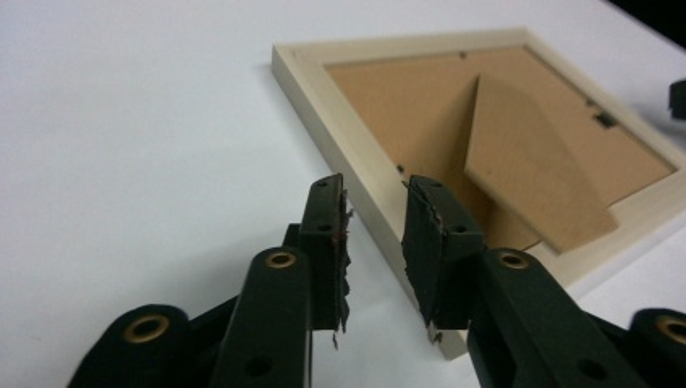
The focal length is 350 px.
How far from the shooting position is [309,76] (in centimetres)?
21.1

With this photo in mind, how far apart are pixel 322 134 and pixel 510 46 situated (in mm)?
212

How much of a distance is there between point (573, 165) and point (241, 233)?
0.155m

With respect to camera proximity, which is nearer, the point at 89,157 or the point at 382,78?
the point at 89,157

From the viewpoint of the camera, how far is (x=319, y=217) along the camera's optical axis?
0.081 m

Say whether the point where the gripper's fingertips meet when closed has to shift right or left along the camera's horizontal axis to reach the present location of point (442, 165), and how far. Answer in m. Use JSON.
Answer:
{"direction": "right", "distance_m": 0.046}

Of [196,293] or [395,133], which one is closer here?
[196,293]

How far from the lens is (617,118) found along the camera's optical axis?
26.1 centimetres

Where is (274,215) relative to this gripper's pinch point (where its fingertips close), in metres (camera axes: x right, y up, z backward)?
(-0.043, -0.004, -0.057)

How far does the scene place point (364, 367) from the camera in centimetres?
13.6

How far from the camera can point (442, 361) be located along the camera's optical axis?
0.474ft

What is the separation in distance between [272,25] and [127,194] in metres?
0.178

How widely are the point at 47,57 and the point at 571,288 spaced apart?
0.315 m

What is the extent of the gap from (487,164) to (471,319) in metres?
0.068

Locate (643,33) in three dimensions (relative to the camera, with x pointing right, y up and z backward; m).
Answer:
(0.390, 0.208, -0.450)

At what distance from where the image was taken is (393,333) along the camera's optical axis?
0.147m

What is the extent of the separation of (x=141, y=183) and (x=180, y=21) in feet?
0.479

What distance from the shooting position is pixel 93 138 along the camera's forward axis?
173 mm

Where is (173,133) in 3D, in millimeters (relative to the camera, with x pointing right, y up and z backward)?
(-89, 32, -186)

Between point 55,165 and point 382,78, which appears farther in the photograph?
point 382,78

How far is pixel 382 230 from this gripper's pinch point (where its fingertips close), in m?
0.052

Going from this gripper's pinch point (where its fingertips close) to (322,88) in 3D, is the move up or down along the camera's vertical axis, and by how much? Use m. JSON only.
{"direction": "up", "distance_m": 0.069}

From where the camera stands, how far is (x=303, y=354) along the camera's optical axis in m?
0.048

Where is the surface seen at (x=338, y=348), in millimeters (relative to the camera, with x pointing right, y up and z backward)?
(-1, -62, -139)

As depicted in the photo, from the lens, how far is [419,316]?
154mm
